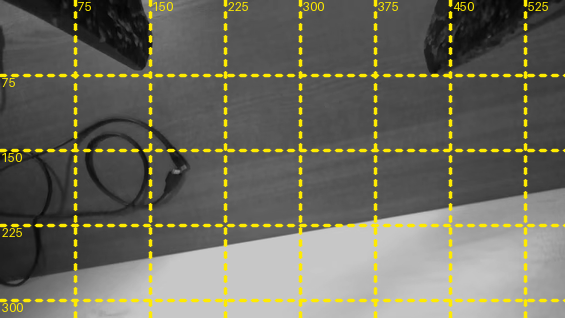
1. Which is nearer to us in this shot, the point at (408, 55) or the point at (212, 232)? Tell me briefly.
The point at (408, 55), I think.
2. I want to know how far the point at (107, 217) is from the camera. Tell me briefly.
It's 53.8 cm away.
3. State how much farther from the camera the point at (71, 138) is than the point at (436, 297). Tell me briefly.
Roughly 16.3 cm.
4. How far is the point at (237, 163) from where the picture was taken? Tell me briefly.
Somewhere near 47.2 cm.
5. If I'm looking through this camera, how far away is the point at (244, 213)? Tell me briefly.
Looks like 50.5 cm.
